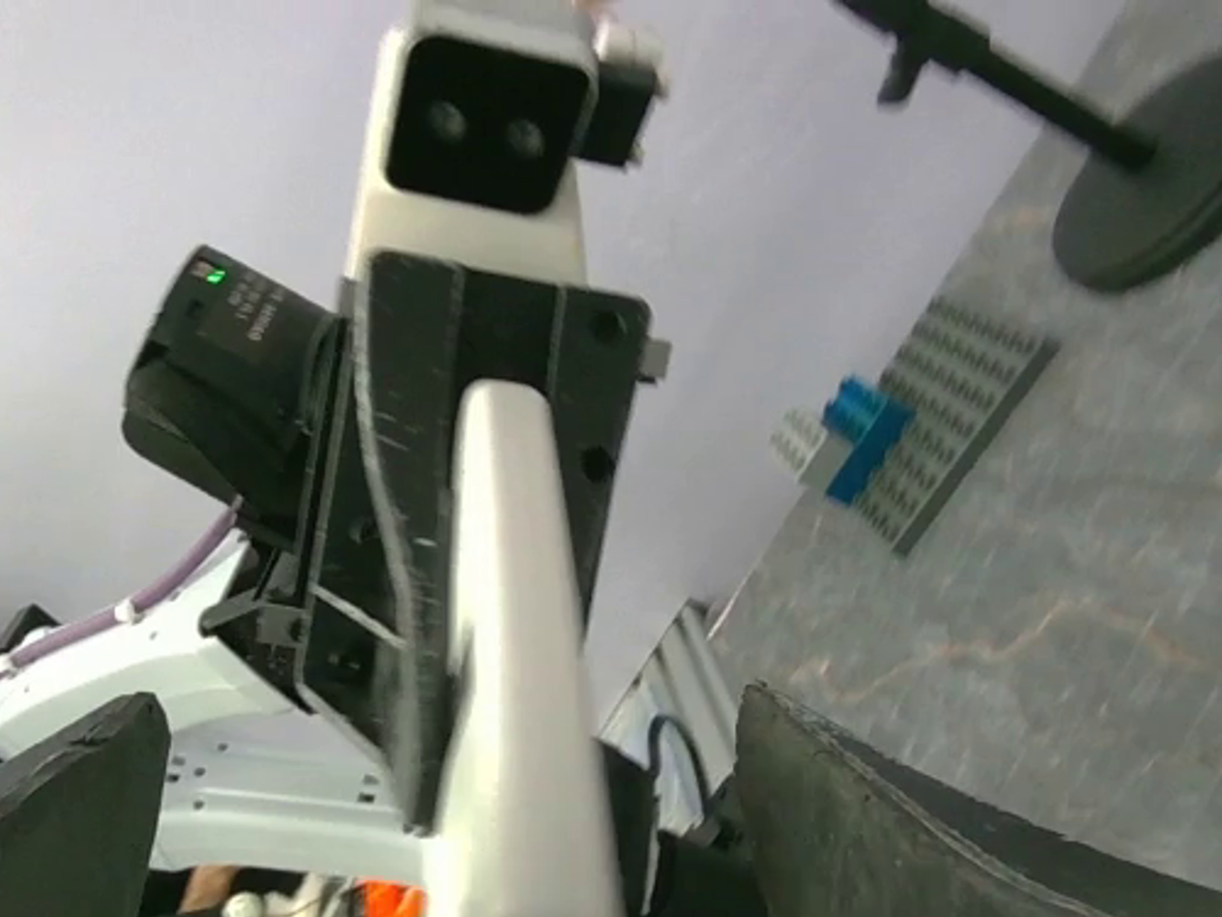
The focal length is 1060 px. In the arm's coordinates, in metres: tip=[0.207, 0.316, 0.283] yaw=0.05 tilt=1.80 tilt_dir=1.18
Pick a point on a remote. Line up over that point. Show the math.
Remote: at (512, 805)
Going straight down, the gripper lands at: (474, 724)
Gap right in the picture ~ 0.001 m
Gap up in the picture ~ -0.018 m
Picture right, in the arm's axes = (cos(yaw), sin(yaw)) = (cos(0.05), sin(0.05)) = (0.999, 0.050)
Picture up, in the arm's axes = (-sin(yaw), cos(yaw)) = (-0.050, 0.999)
Move = gap right * picture right + gap up * picture up = 0.001 * (0.999, 0.050) + (-0.018) * (-0.050, 0.999) = (0.002, -0.018) m
Target = tip + move = (0.207, 0.316) + (0.002, -0.018) = (0.209, 0.298) m
Distance to move = sqrt(0.002**2 + (-0.018)**2) = 0.018 m
Lined up to begin with (within 0.02 m)? 0.018 < 0.02, so yes
